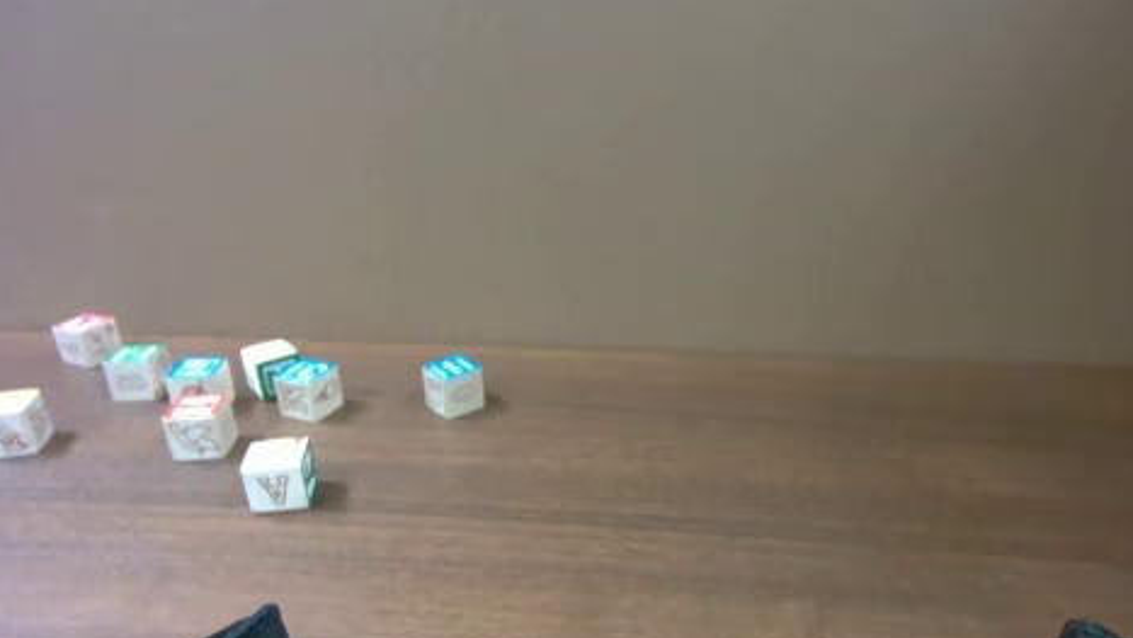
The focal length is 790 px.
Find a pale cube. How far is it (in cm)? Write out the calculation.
Location: (10, 428)
Edges: (5, 391), (13, 453)
Size in the image = sqrt((13 - 5)**2 + (453 - 391)**2) = 63 px
True size ~ 3.9 cm
Depth = focal length * true size / size in the image = 790 * 3.9 / 63 = 48.9 cm
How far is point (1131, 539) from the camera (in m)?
0.421
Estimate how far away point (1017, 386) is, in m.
0.588
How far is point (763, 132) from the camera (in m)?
0.566
